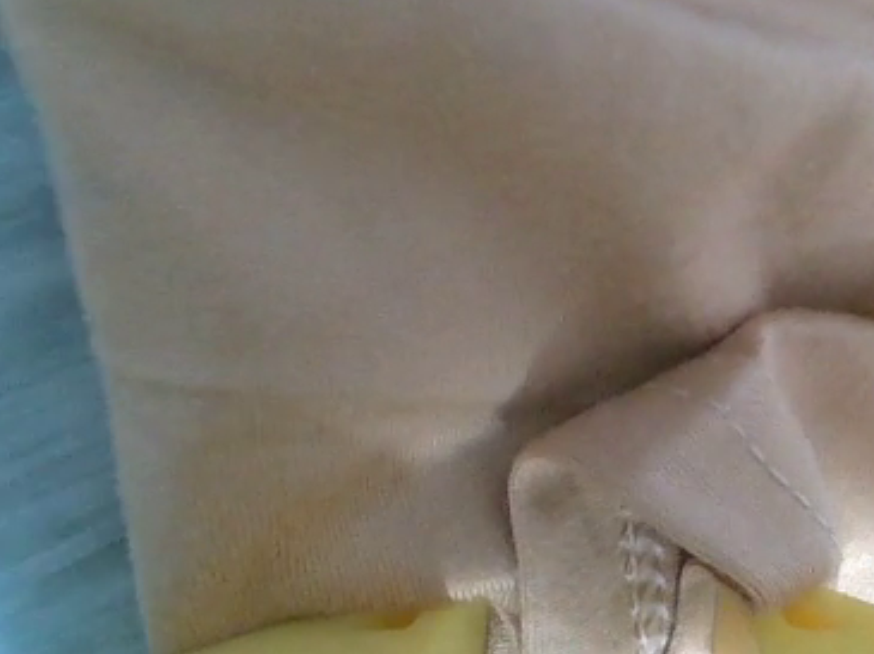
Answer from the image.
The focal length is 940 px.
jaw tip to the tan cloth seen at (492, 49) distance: 2.2 in
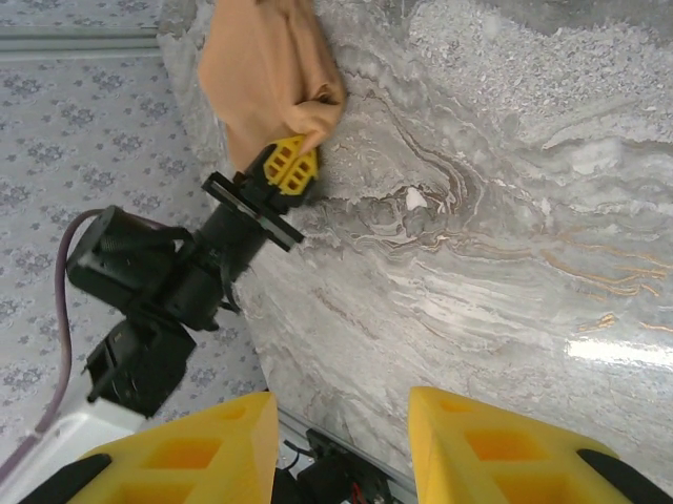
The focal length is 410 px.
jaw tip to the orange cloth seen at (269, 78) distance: 12.9 in
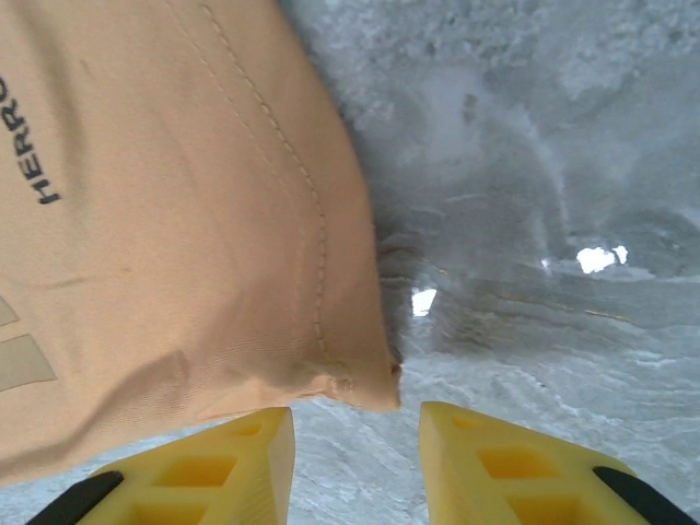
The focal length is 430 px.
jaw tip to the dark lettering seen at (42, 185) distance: 3.8 in
